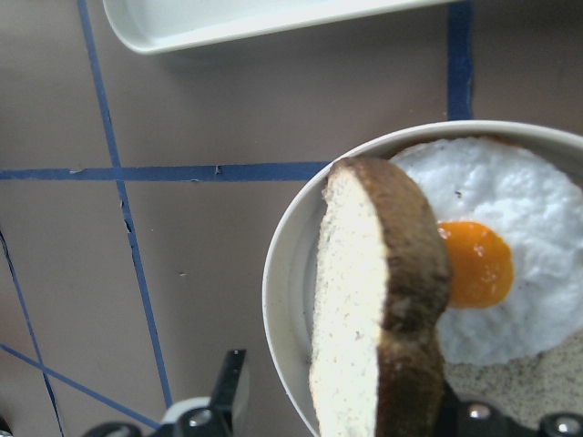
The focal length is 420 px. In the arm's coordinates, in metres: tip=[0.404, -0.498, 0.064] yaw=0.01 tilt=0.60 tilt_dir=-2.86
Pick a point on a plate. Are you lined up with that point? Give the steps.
Plate: at (290, 263)
Spot straight below the gripper: (325, 370)
Gap right in the image ≈ -0.045 m
Gap up in the image ≈ 0.019 m
Image right, in the arm's axes = (cos(yaw), sin(yaw)) = (cos(0.01), sin(0.01)) = (1.000, 0.010)
Image up, in the arm's axes = (-sin(yaw), cos(yaw)) = (-0.010, 1.000)
Move = gap right × image right + gap up × image up = -0.045 × (1.000, 0.010) + 0.019 × (-0.010, 1.000) = (-0.045, 0.019) m
New position = tip + move = (0.404, -0.498) + (-0.045, 0.019) = (0.359, -0.479) m
Distance to move = √((-0.045)² + 0.019²) = 0.049 m
Lined up (within 0.02 m)? 0.049 ≥ 0.02, so no
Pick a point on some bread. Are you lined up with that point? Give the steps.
Bread: at (383, 273)
Spot straight below the gripper: (325, 370)
Gap right in the image ≈ 0.036 m
Gap up in the image ≈ 0.059 m
Image right, in the arm's axes = (cos(yaw), sin(yaw)) = (cos(0.01), sin(0.01)) = (1.000, 0.010)
Image up, in the arm's axes = (-sin(yaw), cos(yaw)) = (-0.010, 1.000)
Move = gap right × image right + gap up × image up = 0.036 × (1.000, 0.010) + 0.059 × (-0.010, 1.000) = (0.035, 0.059) m
New position = tip + move = (0.404, -0.498) + (0.035, 0.059) = (0.439, -0.439) m
Distance to move = √(0.035² + 0.059²) = 0.069 m
Lined up (within 0.02 m)? 0.069 ≥ 0.02, so no
